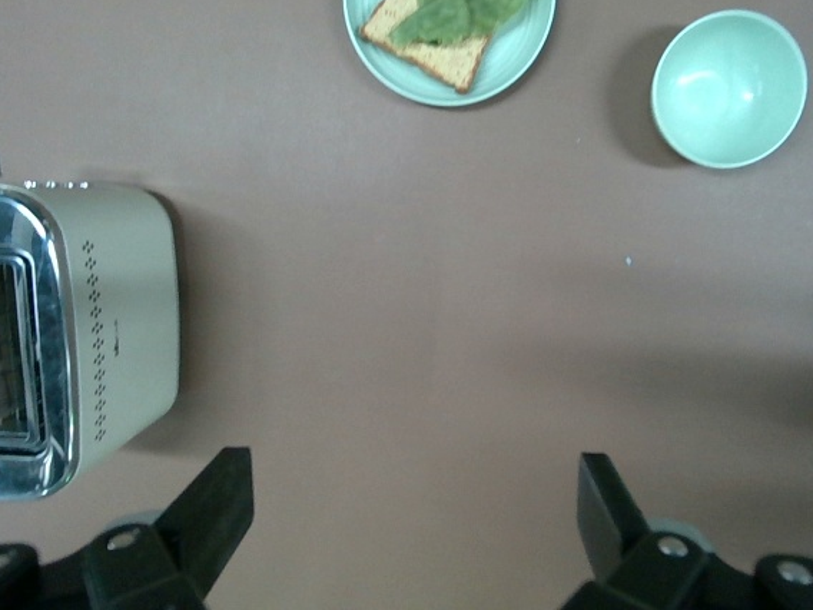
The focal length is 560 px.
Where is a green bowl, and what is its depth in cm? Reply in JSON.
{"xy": [727, 93], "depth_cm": 53.5}
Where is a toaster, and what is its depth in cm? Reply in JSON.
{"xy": [82, 252], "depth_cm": 43.5}
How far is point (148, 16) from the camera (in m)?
0.553
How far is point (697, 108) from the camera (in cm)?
53.8
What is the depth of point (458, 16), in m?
0.504
